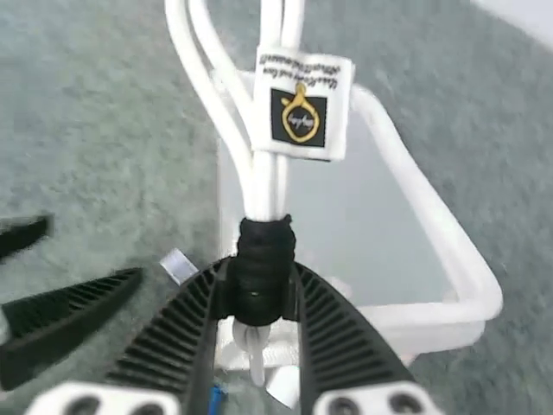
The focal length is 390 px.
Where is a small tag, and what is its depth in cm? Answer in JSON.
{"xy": [302, 90], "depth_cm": 11.3}
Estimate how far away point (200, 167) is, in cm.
30.7
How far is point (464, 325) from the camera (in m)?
0.265
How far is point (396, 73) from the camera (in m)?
0.423
